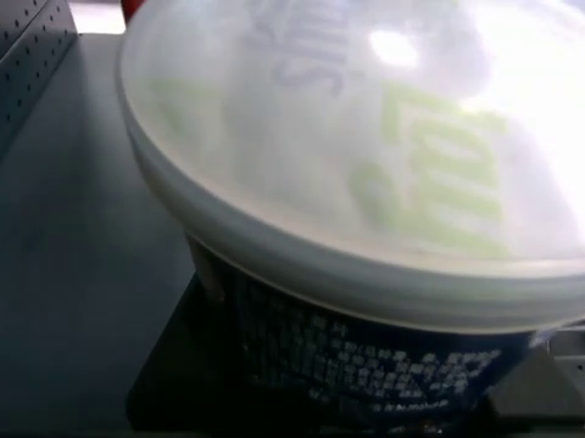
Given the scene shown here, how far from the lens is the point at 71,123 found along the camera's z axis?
0.374 m

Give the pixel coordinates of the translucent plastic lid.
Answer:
(401, 158)

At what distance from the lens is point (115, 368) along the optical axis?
21.4 centimetres

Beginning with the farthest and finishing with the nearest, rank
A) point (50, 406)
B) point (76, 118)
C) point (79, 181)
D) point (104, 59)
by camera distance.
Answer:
point (104, 59)
point (76, 118)
point (79, 181)
point (50, 406)

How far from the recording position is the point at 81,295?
24.5 centimetres

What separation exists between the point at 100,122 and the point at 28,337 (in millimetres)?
218

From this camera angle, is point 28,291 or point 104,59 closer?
point 28,291

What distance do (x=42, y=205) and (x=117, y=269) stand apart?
3.72 inches

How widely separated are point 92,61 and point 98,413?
1.305 feet

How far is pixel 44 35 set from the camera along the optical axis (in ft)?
1.414

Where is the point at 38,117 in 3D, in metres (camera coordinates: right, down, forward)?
(-0.241, -0.096, 0.384)

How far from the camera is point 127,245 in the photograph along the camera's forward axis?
10.75 inches

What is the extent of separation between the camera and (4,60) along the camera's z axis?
36.0 centimetres

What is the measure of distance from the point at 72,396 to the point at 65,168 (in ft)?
0.642

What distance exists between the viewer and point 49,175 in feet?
1.061

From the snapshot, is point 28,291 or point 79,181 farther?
point 79,181

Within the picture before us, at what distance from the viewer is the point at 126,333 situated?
227mm

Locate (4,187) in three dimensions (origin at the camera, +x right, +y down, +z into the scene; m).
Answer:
(-0.223, -0.024, 0.314)
